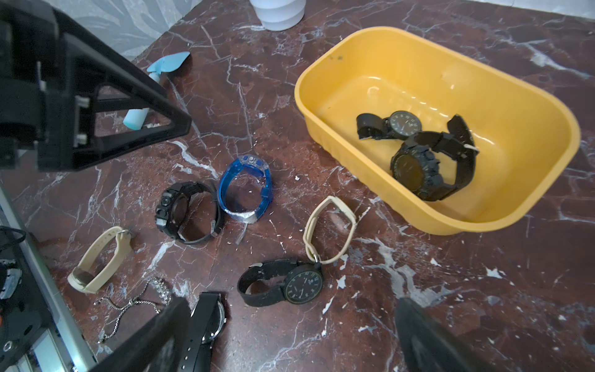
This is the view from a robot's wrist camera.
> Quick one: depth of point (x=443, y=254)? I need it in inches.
8.4 in.
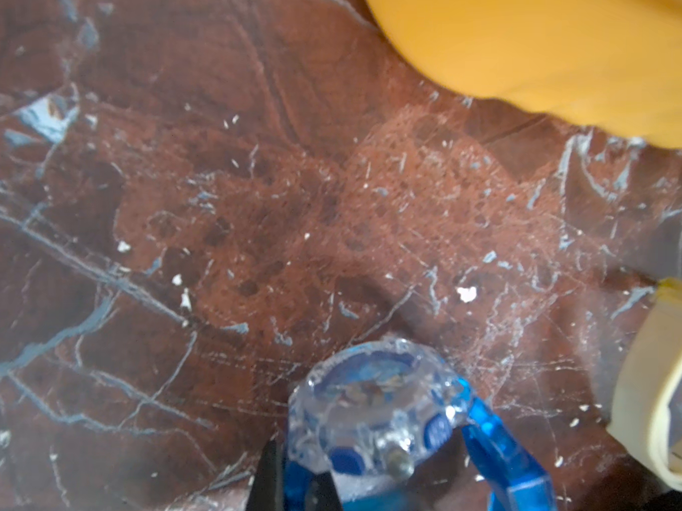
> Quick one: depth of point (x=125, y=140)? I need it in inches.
3.2 in.
